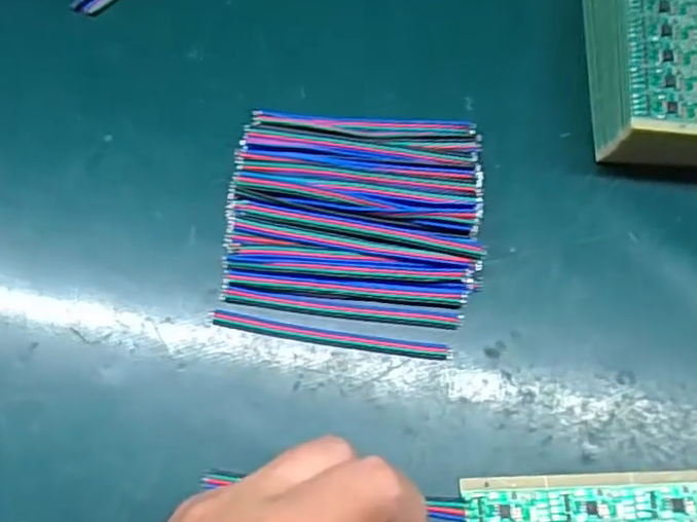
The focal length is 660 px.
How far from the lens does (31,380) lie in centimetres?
26.0

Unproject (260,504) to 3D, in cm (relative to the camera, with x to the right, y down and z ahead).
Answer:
(-2.5, 6.9, 18.7)

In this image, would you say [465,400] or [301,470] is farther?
[465,400]

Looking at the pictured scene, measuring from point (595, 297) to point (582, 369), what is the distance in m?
0.032

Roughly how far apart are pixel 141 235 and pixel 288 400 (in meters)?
0.095

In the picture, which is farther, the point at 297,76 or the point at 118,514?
the point at 297,76

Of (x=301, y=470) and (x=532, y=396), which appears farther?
(x=532, y=396)

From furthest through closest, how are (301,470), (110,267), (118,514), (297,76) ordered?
(297,76), (110,267), (118,514), (301,470)

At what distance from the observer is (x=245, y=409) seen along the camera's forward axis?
256 millimetres

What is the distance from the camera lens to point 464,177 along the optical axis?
273mm

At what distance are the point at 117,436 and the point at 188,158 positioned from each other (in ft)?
0.398

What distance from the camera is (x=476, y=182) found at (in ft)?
0.894

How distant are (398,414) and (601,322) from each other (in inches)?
3.69

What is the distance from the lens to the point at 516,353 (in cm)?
26.7

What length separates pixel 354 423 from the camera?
0.254 metres

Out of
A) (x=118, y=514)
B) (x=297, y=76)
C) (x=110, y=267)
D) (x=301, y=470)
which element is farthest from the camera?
(x=297, y=76)

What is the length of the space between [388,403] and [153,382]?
0.302 ft

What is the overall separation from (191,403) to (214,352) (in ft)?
0.069

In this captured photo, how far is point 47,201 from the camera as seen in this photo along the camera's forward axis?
286 millimetres

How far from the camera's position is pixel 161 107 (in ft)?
0.997

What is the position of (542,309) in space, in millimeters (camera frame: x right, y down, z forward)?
(80, 20, 273)

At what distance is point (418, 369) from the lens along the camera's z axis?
263mm

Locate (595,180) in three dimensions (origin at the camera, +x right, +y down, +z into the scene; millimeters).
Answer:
(110, -36, 294)
